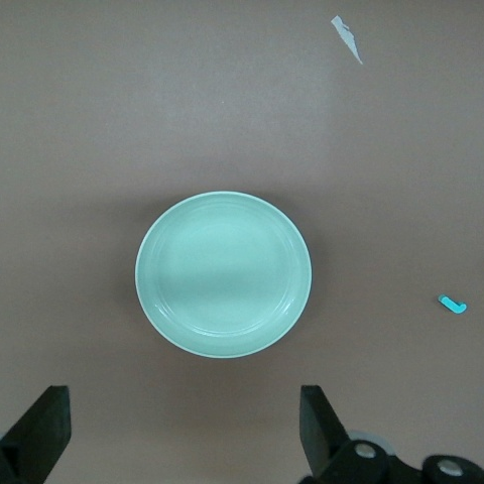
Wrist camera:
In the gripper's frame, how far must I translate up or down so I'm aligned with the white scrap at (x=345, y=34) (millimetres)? Up 258 millimetres
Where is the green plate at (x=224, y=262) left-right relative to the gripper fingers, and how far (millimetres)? Right 25 millimetres
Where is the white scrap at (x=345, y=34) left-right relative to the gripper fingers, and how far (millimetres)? Right 148 millimetres
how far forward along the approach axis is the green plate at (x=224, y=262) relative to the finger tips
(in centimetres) 29.5 centimetres
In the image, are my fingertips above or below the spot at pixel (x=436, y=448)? Above
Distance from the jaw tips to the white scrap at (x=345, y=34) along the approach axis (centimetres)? 25.9 centimetres
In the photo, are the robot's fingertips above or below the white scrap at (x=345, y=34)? Below
